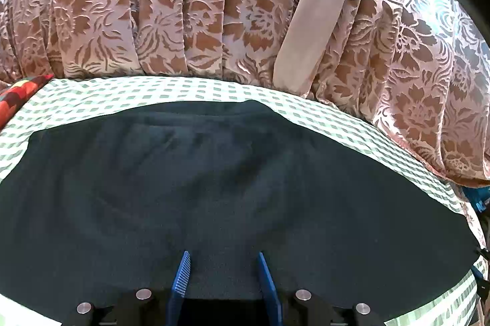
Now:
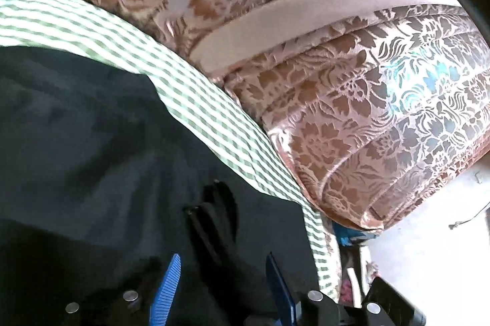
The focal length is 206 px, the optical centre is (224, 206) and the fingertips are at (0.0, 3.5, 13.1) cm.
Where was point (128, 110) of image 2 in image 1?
[253, 124]
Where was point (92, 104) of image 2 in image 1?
[224, 126]
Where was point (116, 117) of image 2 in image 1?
[247, 131]
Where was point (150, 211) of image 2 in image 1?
[304, 190]
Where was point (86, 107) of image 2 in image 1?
[221, 128]
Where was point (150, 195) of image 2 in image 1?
[299, 179]
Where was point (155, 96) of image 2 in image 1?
[270, 110]
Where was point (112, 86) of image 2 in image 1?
[231, 112]
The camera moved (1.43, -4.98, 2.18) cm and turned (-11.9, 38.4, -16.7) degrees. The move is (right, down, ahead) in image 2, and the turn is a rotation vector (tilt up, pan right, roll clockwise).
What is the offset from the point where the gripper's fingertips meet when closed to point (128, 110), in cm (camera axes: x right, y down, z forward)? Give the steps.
Match in image 1: (253, 124)
Lens distortion: too large to triangulate
Depth ≈ 14.3 cm
Right of the camera ≈ -7.9 cm
Down from the camera ≈ -7.9 cm
From the fingertips = (right, down, depth) − fingertips = (-7.9, -7.9, 14.3) − (0.0, 3.5, 13.1) = (-7.9, -11.4, 1.2) cm
Would the fingertips close on that exact spot? no
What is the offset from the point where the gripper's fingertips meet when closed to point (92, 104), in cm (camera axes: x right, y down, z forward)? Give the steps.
Match in image 1: (224, 126)
Lens distortion: too large to triangulate
Depth ≈ 11.7 cm
Right of the camera ≈ -9.9 cm
Down from the camera ≈ -7.7 cm
From the fingertips = (right, down, depth) − fingertips = (-9.9, -7.7, 11.7) − (0.0, 3.5, 13.1) = (-9.9, -11.2, -1.4) cm
Would the fingertips close on that exact spot? no
